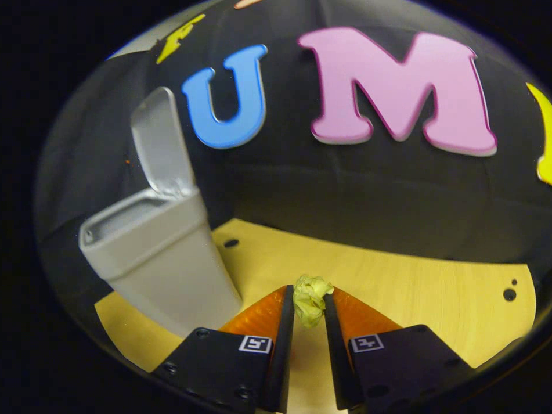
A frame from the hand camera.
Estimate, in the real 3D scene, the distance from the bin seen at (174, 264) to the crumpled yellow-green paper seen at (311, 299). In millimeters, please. Approx. 180 mm
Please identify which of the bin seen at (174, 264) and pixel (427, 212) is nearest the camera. The bin seen at (174, 264)
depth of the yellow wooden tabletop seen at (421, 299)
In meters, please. Approx. 0.237 m
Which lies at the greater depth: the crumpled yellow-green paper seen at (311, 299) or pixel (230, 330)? The crumpled yellow-green paper seen at (311, 299)
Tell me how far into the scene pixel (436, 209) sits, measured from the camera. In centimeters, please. Approx. 26.3 cm
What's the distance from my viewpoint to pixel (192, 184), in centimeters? Approx. 24.4 cm
